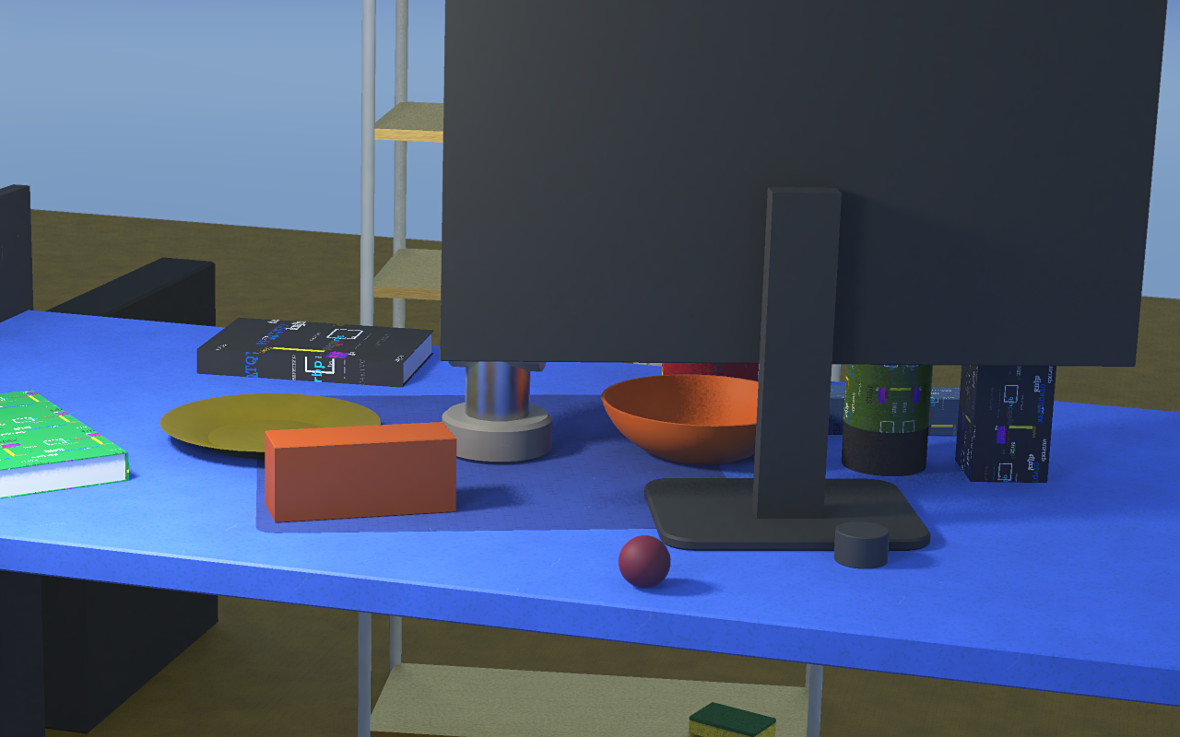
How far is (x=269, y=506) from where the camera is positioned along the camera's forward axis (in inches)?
77.03

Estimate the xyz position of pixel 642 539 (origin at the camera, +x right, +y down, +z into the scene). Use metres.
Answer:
(0.039, 0.129, 1.798)

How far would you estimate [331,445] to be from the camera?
6.336 ft

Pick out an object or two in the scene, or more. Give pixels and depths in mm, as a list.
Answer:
- ball (644, 561): 1788 mm
- bowl (688, 408): 2234 mm

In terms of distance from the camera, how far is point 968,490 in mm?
2081

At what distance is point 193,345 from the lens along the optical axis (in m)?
2.51

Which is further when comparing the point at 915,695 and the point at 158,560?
the point at 915,695

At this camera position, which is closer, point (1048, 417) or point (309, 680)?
point (1048, 417)

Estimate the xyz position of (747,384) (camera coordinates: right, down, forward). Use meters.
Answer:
(0.147, 0.015, 2.231)

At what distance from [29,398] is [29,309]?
0.48 m

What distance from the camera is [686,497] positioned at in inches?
78.78

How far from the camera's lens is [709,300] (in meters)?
1.93

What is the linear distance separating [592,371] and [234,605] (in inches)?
62.93

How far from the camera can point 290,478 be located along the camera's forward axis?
1928 millimetres

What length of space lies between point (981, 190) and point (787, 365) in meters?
0.21

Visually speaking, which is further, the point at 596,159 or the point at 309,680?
the point at 309,680

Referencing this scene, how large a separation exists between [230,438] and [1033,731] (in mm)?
1702

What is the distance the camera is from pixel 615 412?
83.34 inches
